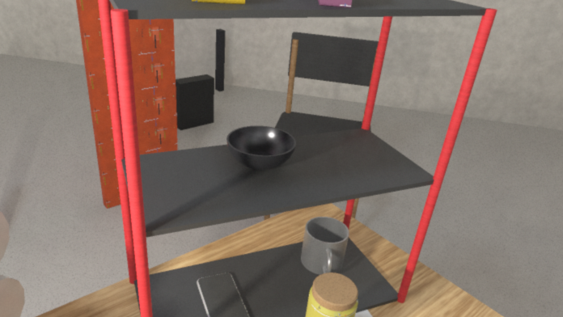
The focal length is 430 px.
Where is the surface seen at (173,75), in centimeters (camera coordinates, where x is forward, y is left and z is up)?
(201.0, 51.2, 39.2)

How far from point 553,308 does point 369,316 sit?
1377 mm

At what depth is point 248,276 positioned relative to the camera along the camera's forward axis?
2.812 ft

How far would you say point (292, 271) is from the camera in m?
0.882

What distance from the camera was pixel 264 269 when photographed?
878 mm

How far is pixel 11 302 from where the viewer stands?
58.3 cm

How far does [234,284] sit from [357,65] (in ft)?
4.670

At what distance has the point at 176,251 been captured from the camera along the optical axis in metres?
1.854

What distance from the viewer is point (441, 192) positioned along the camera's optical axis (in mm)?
2505

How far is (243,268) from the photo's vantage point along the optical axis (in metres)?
0.874

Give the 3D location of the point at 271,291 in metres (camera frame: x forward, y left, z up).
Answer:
(0.827, 0.020, -0.258)

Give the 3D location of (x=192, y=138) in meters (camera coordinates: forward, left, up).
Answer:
(2.835, 0.593, 0.131)

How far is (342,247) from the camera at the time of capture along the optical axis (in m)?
0.861

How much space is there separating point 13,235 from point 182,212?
166.2cm

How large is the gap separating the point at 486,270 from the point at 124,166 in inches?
70.31

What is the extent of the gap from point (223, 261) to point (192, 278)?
0.255 ft

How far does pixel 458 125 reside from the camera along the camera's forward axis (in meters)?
0.670
